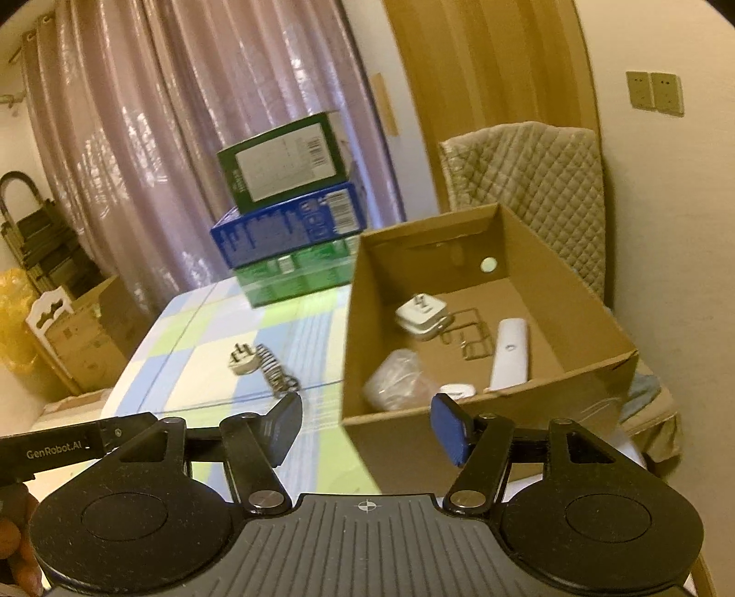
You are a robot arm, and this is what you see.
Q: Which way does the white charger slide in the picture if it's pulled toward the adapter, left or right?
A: Left
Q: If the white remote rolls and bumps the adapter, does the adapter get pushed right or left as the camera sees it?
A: Left
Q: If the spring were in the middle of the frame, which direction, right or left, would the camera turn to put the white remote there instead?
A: Right
